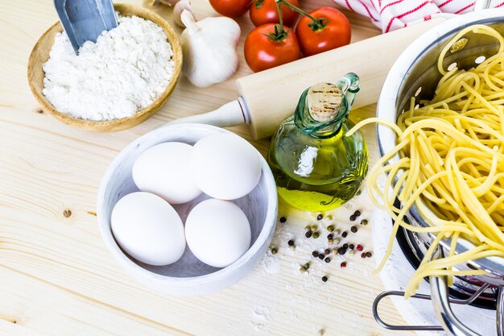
Prompt: Tell me: the red tomato seen at [323, 31] or the white egg seen at [148, 229], which is nearer the camera? Tell me briefly.
Response: The white egg, it seems.

Prompt: the wooden rolling pin how wide
Use m. No need to be exact. Tell me briefly.
Response: Probably around 0.05 meters.

Prompt: Planning a pinch grasp on the red tomato seen at [323, 31]: how wide is it in m? No need to be exact. Tell me briefly.
Response: Maybe 0.04 meters.

Prompt: need width of the glass oil bottle
Use m. No need to be exact. Tell me briefly.
Response: My estimate is 0.07 meters.

Prompt: Any idea how wide the white ceramic bowl seen at [188, 264] is in m? No need to be exact. Tell me briefly.
Response: roughly 0.13 meters

Prompt: If you stretched a string from the wooden rolling pin seen at [305, 73] straight to the red tomato seen at [323, 31], how long would it be in m? No need to be exact. Tell me briefly.
Response: About 0.05 meters, straight-line.

Prompt: Tell me the distance from the viewpoint to the wooden rolling pin. Use m. No need to be exact. Tell me briefly.
Response: That's 0.61 meters.

Prompt: How much jaw opening does the wooden bowl seen at [107, 124] require in m? No need to be exact. Tell me briefly.
Response: 0.12 meters

